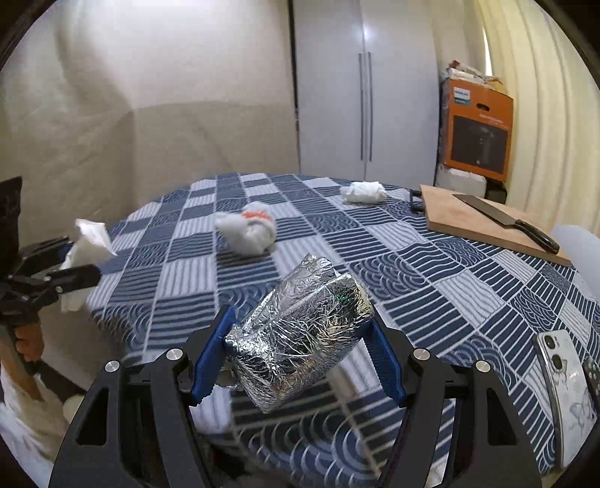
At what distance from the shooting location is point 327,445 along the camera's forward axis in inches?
4.07

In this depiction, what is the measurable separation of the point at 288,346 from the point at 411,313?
0.150 m

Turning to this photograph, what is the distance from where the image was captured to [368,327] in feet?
0.327

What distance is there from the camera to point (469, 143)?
2.968 feet

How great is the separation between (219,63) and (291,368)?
2.996 ft

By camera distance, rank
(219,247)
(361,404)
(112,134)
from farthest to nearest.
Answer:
1. (112,134)
2. (219,247)
3. (361,404)

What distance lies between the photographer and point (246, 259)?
0.286m

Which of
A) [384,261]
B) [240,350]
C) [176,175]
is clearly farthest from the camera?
[176,175]

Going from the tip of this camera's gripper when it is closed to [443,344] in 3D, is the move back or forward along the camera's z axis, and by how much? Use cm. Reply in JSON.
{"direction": "forward", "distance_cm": 2.7}

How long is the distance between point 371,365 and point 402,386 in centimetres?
10.2

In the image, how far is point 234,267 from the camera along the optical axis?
0.271 meters

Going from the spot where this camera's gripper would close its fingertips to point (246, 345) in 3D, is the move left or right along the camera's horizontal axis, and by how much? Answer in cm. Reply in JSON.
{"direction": "left", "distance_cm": 2.3}

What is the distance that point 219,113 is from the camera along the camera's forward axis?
64.6 centimetres

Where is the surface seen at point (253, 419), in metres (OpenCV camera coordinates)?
(-0.027, 0.110, 0.120)

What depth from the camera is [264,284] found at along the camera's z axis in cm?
24.3

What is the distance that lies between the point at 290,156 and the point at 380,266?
1055 millimetres

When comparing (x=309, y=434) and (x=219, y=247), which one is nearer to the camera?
(x=309, y=434)

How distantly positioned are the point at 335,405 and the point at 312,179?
56.4 centimetres

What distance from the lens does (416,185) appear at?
1.404 metres

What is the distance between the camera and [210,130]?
63.2 centimetres

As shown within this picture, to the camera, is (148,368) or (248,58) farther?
(248,58)

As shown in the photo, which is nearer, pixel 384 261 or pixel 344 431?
pixel 344 431

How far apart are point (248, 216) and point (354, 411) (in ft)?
0.790

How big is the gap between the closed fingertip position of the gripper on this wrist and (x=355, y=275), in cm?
13.6

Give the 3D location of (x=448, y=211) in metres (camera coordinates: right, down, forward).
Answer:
(0.290, -0.075, 0.361)

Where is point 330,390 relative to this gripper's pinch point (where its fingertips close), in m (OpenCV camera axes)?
(0.024, 0.061, 0.009)

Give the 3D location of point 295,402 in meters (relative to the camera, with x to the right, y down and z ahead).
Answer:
(0.001, 0.102, 0.132)
